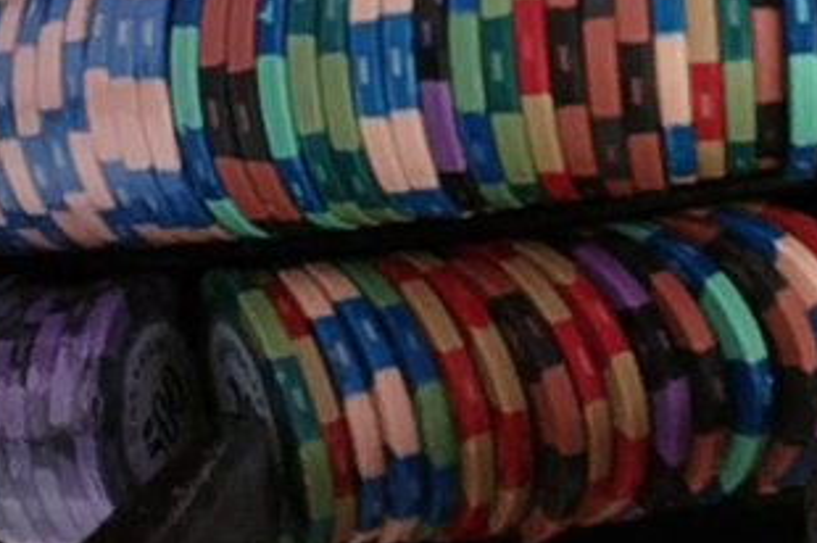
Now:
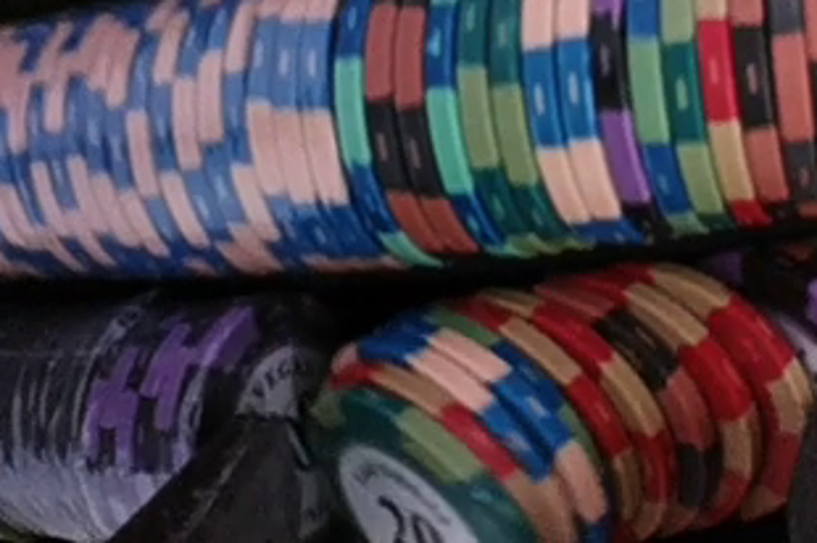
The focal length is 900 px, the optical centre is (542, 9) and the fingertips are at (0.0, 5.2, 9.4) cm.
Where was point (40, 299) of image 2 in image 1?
out of view
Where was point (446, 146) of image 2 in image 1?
[274, 112]
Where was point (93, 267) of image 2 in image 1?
out of view
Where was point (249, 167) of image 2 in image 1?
[86, 135]
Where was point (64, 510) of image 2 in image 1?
out of view
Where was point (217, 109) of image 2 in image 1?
[56, 77]
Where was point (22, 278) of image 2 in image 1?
out of view
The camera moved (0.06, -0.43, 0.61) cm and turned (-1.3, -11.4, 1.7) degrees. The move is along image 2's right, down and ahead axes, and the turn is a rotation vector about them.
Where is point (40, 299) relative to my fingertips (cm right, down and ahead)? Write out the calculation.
Same point in image 1: out of view, so can't triangulate
Depth by eye ≈ 11.7 cm
Right of the camera ≈ -7.6 cm
Down from the camera ≈ 4.4 cm
From the fingertips = (right, down, depth) - fingertips = (-7.6, 4.4, 11.7) - (0.0, 5.2, 9.4) = (-7.6, -0.8, 2.3) cm
If I closed now, would that point be between the fingertips? no
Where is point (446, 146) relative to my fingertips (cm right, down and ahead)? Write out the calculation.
Same point in image 1: (274, 112)
Lens distortion: small
With the camera's turn undone = (274, 112) rotated by (1.3, 11.4, -1.7) degrees = (463, 93)
Disparity in y = 93 - 146 = -53 px
Pixels from centre = 93 - 9 = 84 px
Depth = (focal length · move down - pixels from centre · move ahead) / disparity = (900 · (-0.43) - 84 · 0.61) / (-53) = (-387 - 51.24) / (-53) = -438.24 / (-53) = 8.3 cm
Right of the camera = (x - centre x) · depth / focal length = (446 - 542) · 8.3 / 900 = -0.9 cm
Down from the camera = (y - centre y) · depth / focal length = (146 - 9) · 8.3 / 900 = 1.3 cm
From the fingertips = (right, down, depth) - fingertips = (-0.9, 1.3, 8.3) - (0.0, 5.2, 9.4) = (-0.9, -3.9, -1.1) cm
If I closed now, would that point be between the fingertips? no
